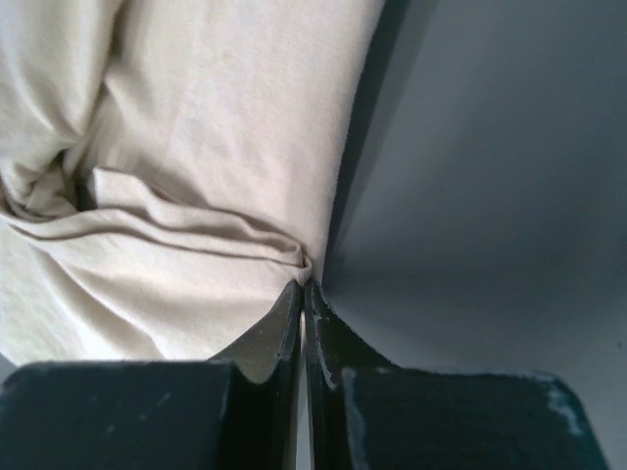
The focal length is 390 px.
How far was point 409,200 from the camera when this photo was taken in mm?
121

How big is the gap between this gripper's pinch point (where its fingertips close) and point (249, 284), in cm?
2.3

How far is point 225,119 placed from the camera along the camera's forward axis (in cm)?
13.9

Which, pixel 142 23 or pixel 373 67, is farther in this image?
pixel 142 23

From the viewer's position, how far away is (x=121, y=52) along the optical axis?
15.1 cm

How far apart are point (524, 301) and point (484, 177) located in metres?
0.040

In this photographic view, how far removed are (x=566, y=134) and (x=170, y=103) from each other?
0.439 ft

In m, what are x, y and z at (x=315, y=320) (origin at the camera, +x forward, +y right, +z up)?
(0.103, 0.001, -0.022)

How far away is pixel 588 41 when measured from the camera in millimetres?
88

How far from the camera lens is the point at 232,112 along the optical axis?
0.137 m

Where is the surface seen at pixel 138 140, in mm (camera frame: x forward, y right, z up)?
(163, -75, 42)

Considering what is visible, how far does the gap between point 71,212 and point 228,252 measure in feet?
0.314

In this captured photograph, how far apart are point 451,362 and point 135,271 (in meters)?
0.142

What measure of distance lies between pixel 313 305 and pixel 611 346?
0.280 feet

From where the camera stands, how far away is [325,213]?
0.135 meters

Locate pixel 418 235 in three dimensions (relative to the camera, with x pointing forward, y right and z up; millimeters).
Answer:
(124, 34, 1)

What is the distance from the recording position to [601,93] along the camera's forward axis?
90 millimetres

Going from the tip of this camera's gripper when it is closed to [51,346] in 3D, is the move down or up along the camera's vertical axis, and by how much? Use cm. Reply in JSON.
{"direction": "down", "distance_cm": 5.3}

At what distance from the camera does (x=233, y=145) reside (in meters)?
0.140

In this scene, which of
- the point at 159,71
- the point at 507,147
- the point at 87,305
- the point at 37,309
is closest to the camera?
the point at 507,147

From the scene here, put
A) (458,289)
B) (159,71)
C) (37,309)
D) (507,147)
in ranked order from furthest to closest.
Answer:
1. (37,309)
2. (159,71)
3. (458,289)
4. (507,147)

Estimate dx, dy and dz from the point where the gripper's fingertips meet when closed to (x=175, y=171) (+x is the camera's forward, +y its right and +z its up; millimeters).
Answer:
(8, -53, 47)

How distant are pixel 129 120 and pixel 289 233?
85 millimetres

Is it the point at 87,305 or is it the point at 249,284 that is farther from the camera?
the point at 87,305

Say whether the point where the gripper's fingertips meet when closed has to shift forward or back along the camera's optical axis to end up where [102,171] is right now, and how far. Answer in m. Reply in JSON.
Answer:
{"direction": "forward", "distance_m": 0.023}

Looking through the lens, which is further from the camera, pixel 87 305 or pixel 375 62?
pixel 87 305

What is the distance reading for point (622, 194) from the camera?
94 mm
